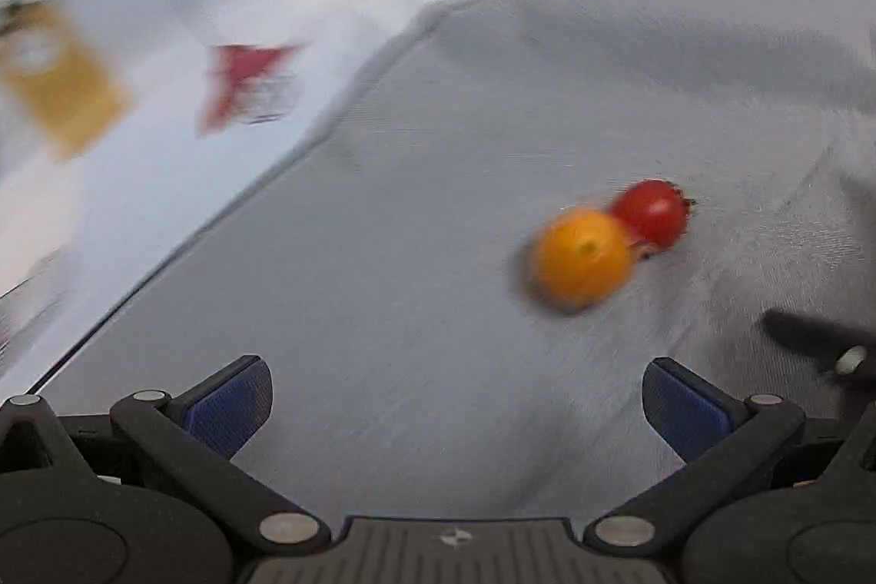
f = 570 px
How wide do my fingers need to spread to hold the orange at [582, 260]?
About 39 mm.
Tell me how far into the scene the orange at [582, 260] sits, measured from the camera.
Around 201 mm.
